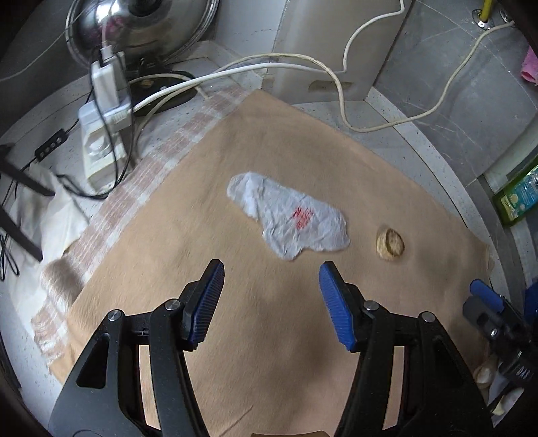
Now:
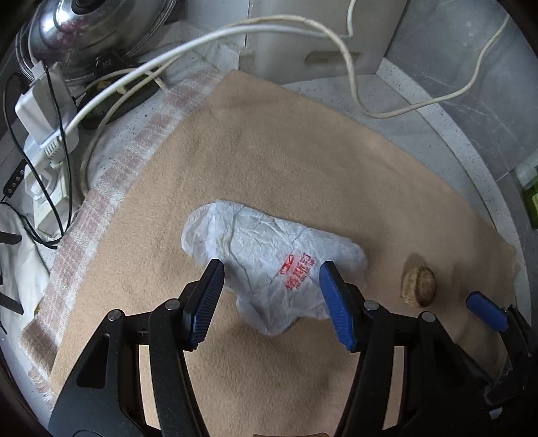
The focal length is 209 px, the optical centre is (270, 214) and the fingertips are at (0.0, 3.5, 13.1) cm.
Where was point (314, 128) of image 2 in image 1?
[313, 136]
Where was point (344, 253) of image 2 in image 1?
[331, 212]
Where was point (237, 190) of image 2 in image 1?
[262, 167]
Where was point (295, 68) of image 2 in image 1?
[301, 92]
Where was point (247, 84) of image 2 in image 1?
[267, 101]
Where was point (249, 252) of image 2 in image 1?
[275, 201]
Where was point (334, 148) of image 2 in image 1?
[327, 150]
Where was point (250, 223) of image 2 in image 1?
[273, 186]
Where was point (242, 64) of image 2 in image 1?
[264, 85]
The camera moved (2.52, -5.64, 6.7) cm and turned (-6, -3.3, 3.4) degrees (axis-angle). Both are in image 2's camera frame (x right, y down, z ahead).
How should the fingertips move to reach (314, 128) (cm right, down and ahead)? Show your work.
Same point in image 1: (313, 136)
Lens distortion: too large to triangulate
Depth by eye ≈ 18.8 cm
Right of the camera ≈ 4.3 cm
Down from the camera ≈ -8.3 cm
Offset = (right, down, depth) - fingertips = (4.3, -8.3, 18.8) - (0.0, 3.5, 13.1) = (4.3, -11.8, 5.7) cm
Between the fingers? no
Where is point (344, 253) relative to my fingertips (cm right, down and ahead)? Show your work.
Same point in image 1: (331, 212)
Lens distortion: small
Corrected for the turn = (331, 212) rotated by (6, 3.3, -3.4) degrees = (344, 186)
Parallax in y = 186 - 253 = -67 px
Pixels from centre = 186 - 214 = -28 px
Depth = (focal length · move down - pixels from centre · move ahead) / parallax = (209 · (-5.64) - (-28) · 6.7) / (-67) = (-1178.76 - (-187.6)) / (-67) = -991.16 / (-67) = 14.8 cm
Right of the camera ≈ 5.6 cm
Down from the camera ≈ 3.0 cm
Offset = (right, down, depth) - fingertips = (5.6, 3.0, 14.8) - (0.0, 3.5, 13.1) = (5.6, -0.5, 1.7) cm
Between the fingers? no
